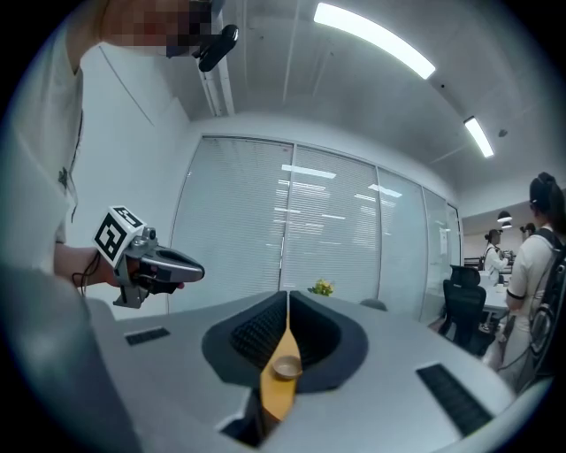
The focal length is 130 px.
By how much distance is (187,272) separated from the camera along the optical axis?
0.18 m

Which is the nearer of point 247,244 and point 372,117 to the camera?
point 247,244

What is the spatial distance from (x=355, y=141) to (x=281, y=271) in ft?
6.10

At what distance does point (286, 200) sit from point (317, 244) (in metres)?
0.51

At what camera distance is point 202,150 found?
121.0 centimetres

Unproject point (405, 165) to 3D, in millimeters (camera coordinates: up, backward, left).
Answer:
(968, -1611, -1899)

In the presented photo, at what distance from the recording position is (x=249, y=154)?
1278 millimetres

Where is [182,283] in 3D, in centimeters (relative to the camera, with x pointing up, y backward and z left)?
(-11.2, -20.8, 20.3)

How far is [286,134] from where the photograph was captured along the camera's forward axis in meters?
1.37

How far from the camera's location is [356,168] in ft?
4.76

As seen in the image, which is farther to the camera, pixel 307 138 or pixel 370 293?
pixel 307 138

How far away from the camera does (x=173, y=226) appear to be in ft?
3.47

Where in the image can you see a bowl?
(284,366)

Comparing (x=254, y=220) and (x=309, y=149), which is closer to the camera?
(x=254, y=220)

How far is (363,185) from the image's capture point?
1.42 meters

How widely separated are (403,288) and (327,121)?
2431 mm

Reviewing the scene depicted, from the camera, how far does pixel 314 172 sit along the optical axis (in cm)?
135.2

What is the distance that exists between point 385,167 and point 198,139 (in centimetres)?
240.1
